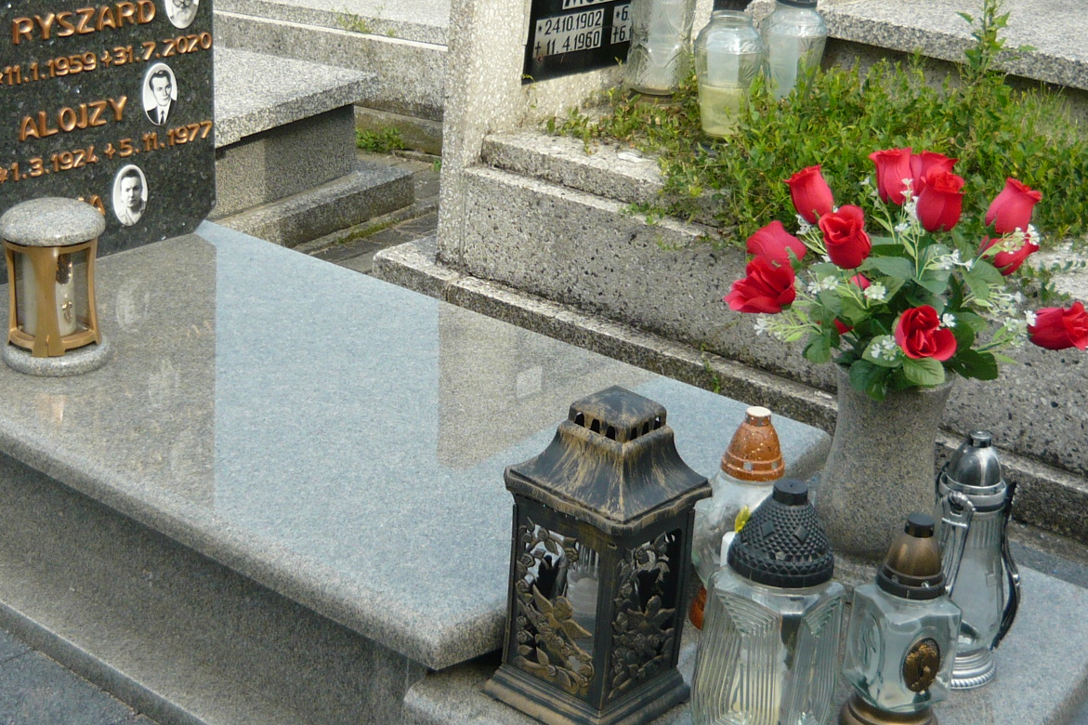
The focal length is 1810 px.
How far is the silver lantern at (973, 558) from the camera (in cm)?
235.3
